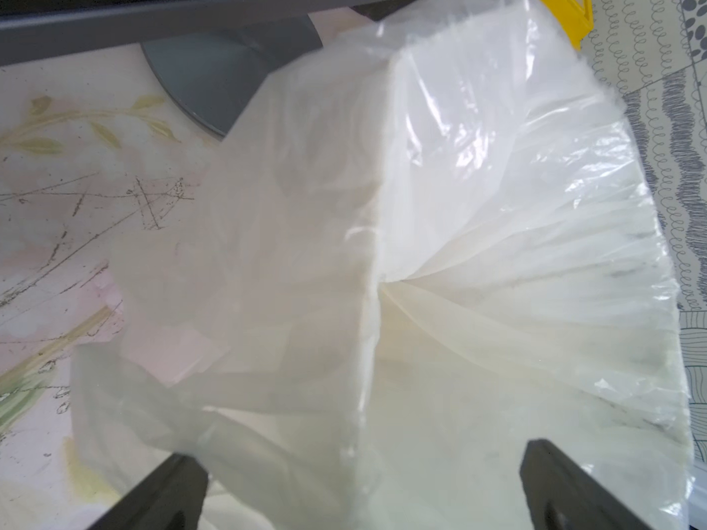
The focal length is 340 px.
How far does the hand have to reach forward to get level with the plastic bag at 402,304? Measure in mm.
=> 183
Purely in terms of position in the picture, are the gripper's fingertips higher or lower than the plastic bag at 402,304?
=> lower
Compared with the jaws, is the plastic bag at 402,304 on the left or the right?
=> right
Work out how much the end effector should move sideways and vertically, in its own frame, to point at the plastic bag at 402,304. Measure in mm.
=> right 32, down 66
